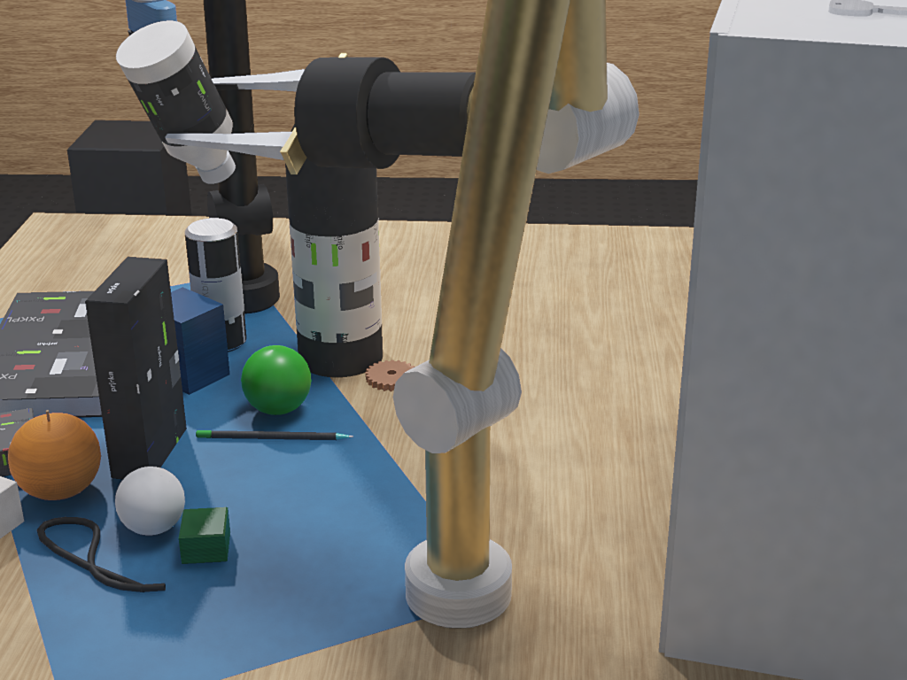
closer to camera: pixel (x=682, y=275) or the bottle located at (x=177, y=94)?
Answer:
bottle located at (x=177, y=94)
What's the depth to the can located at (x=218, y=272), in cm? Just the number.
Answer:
137
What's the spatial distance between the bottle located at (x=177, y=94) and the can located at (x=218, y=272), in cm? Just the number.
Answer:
36
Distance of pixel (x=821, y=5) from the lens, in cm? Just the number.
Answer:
84
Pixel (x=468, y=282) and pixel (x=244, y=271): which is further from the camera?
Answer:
pixel (x=244, y=271)
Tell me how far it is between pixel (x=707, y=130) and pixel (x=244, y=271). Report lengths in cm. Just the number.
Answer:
78
